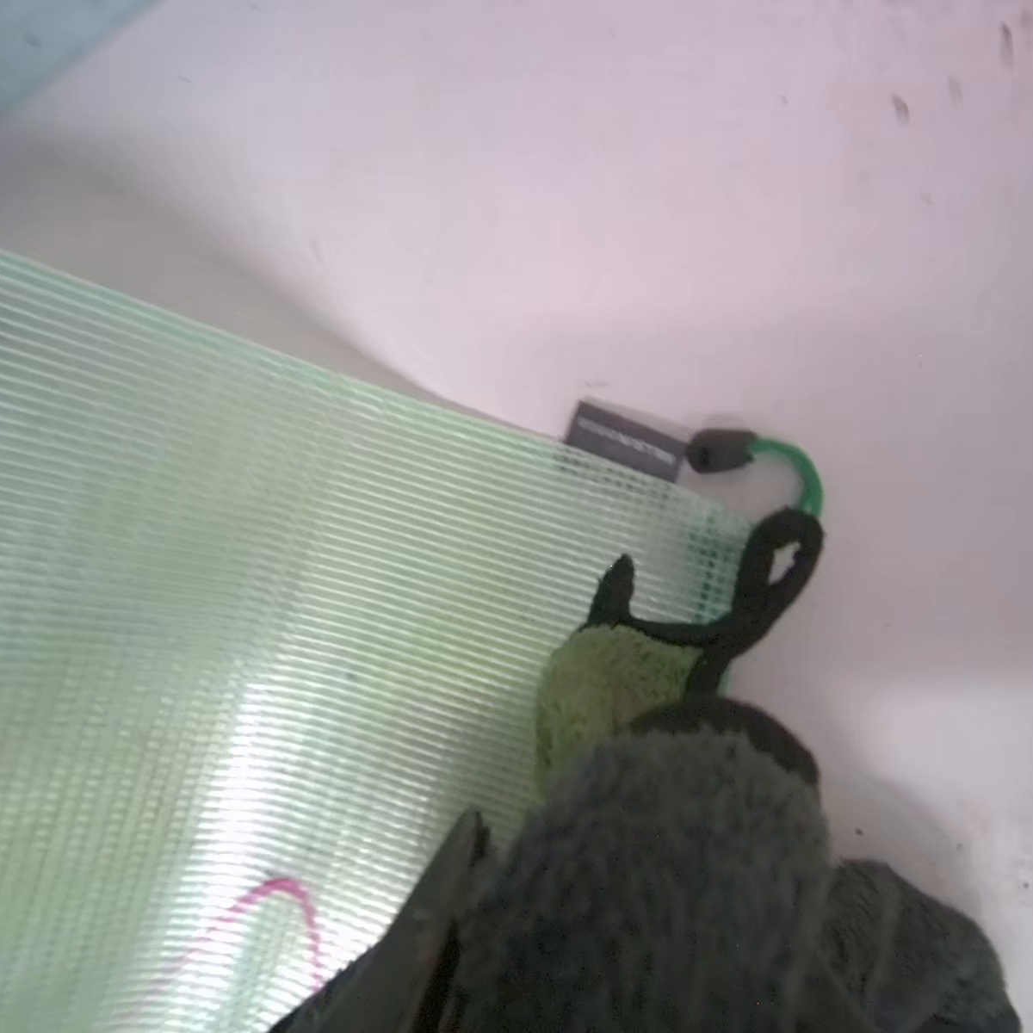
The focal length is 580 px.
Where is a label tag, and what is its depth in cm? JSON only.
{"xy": [609, 436], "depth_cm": 17.0}
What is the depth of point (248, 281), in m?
0.177
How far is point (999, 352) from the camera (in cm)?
16.9
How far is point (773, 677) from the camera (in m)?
0.162
